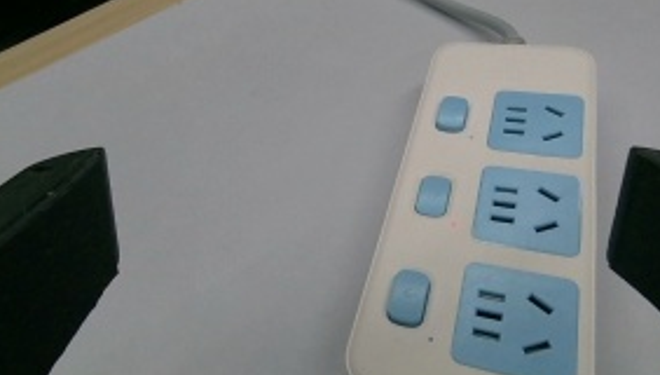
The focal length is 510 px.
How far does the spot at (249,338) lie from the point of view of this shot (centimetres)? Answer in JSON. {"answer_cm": 20.3}
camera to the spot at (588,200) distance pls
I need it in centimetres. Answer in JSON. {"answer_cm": 17.7}
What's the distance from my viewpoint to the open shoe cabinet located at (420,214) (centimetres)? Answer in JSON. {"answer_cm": null}
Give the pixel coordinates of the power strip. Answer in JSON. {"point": [492, 240]}
